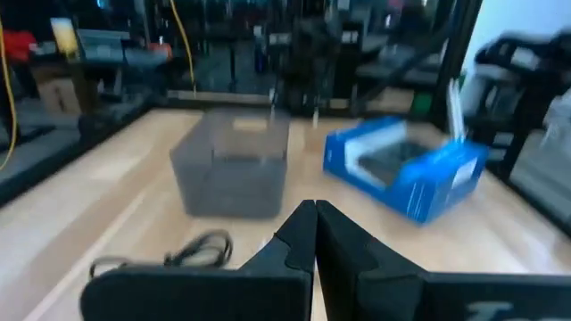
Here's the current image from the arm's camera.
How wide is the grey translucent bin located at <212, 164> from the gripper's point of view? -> approximately 13.2 centimeters
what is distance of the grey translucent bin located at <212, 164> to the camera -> approximately 33.7 centimeters
